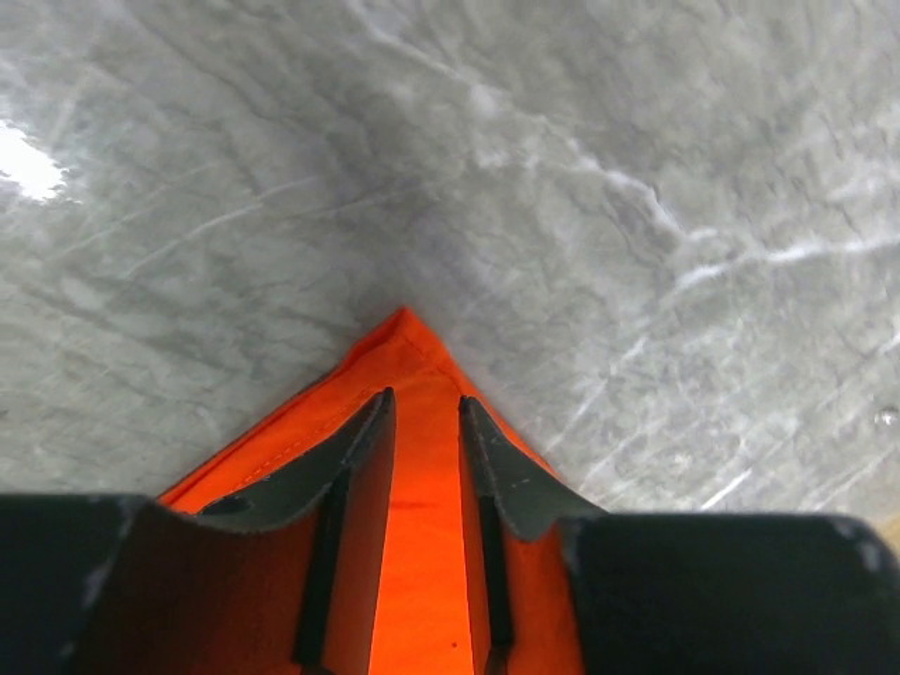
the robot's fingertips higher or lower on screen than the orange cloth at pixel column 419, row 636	higher
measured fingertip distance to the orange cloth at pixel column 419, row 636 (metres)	0.154
